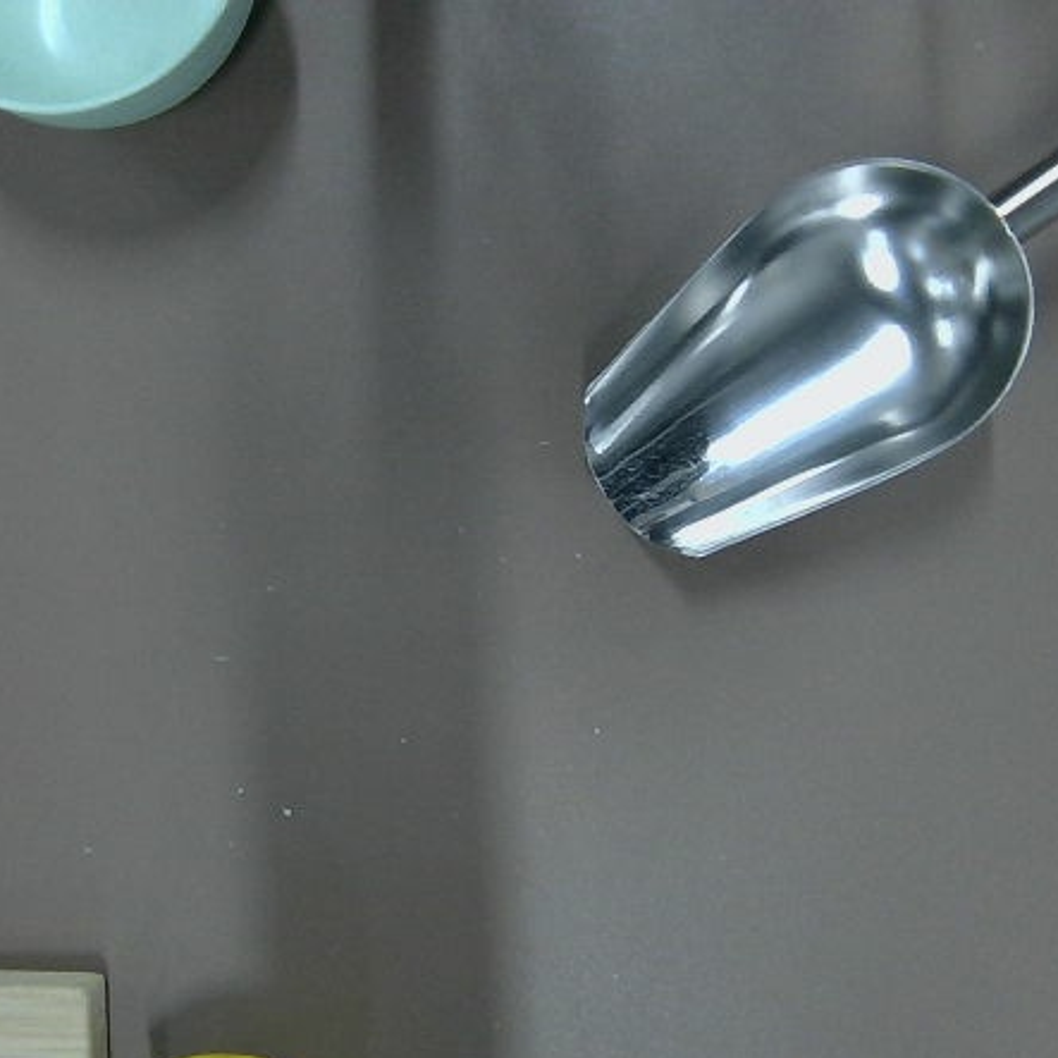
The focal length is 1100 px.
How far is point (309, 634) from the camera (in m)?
0.410
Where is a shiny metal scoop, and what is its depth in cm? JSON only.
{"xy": [817, 357], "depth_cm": 36.2}
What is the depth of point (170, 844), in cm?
41.5
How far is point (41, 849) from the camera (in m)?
0.422
